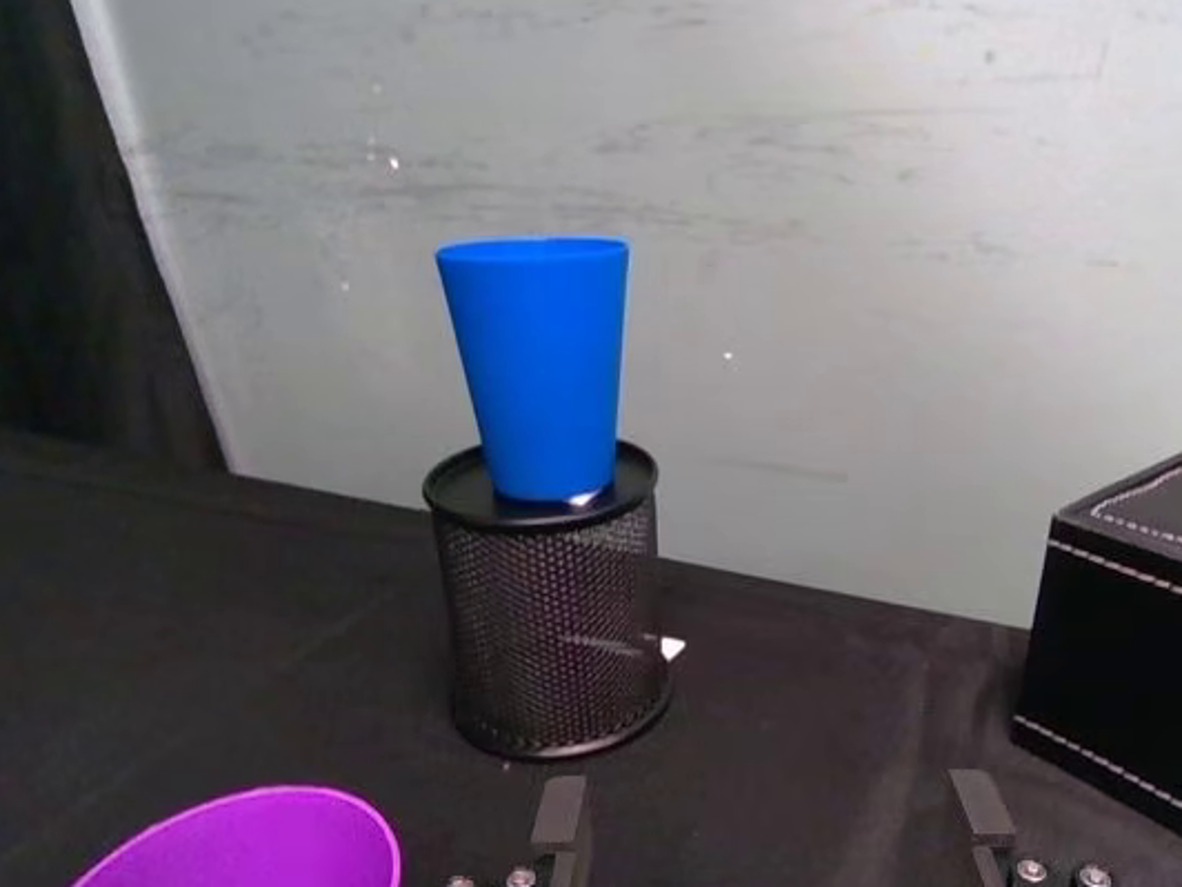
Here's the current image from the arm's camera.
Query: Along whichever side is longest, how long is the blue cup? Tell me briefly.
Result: Taking its longest dimension, the blue cup measures about 93 mm.
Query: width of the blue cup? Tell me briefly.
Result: Side to side, the width of the blue cup is about 50 mm.
